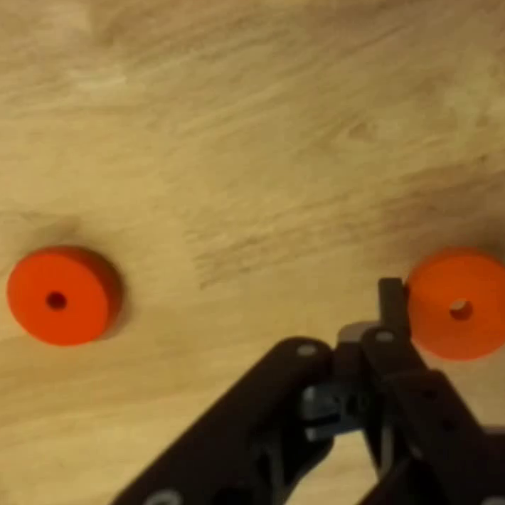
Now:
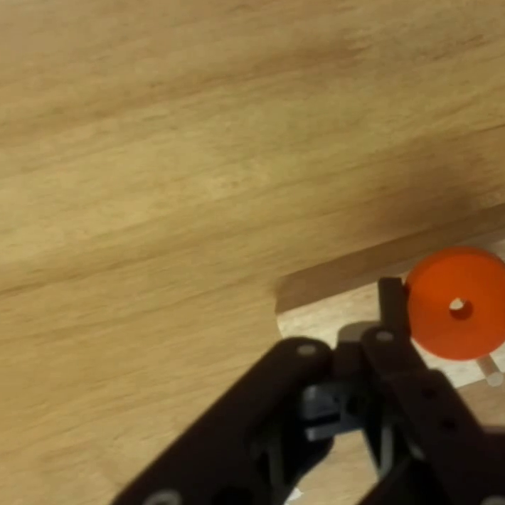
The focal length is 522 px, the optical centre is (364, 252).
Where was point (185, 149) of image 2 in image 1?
hidden
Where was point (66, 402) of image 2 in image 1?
out of view
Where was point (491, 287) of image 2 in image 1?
moved
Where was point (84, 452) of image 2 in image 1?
out of view
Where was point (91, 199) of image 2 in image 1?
hidden
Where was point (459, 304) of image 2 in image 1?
moved
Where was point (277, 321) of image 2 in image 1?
out of view
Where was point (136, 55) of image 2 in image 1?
hidden
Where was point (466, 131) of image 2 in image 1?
out of view
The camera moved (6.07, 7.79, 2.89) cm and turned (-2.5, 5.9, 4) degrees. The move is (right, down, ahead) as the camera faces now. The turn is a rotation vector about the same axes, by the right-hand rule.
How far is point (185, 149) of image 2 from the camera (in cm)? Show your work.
In image 1: hidden, so can't triangulate
Estimated depth ≈ 17.4 cm
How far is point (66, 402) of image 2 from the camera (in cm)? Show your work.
In image 1: out of view, so can't triangulate
Estimated depth ≈ 20.0 cm
